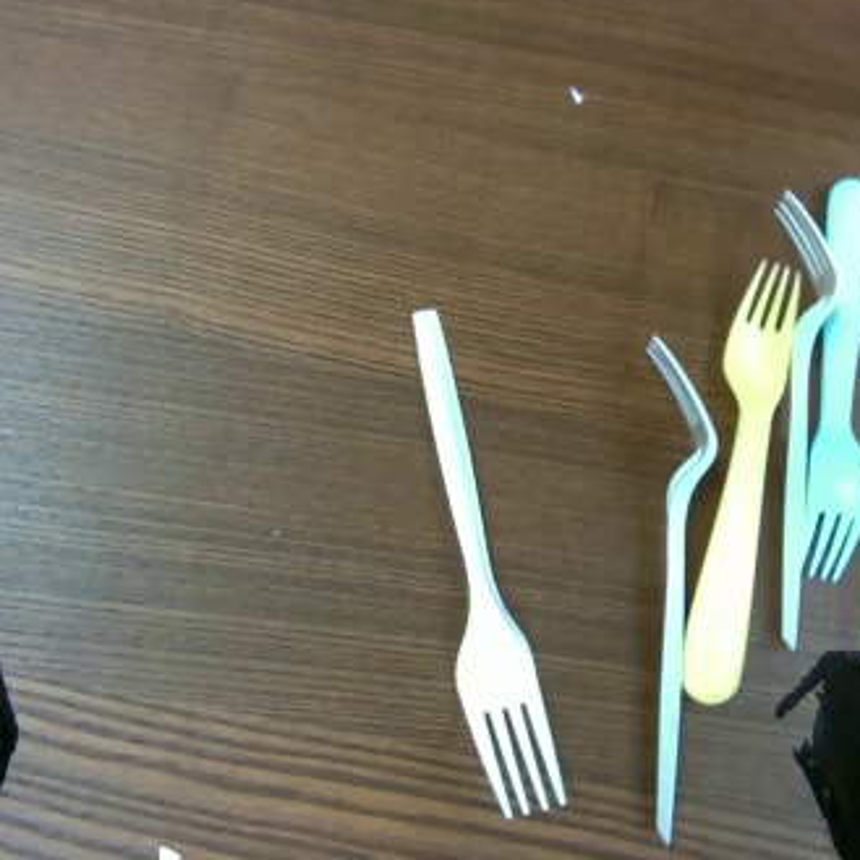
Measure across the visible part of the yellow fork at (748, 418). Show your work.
Real span ≈ 16.6 cm
Opposite edges: (705, 701), (772, 262)
Apparent span = √((772 - 705)² + (701 - 262)²) = 444 px
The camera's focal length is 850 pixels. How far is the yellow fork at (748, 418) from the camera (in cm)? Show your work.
Distance from the camera = focal length · real span / apparent span = 850 · 16.6 / 444 = 31.8 cm
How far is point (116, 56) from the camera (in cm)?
31.3
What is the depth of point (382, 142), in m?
0.320
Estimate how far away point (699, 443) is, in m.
0.307
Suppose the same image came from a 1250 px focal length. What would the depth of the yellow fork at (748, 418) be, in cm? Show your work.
Distance from the camera = focal length · real span / apparent span = 1250 · 16.6 / 444 = 46.7 cm
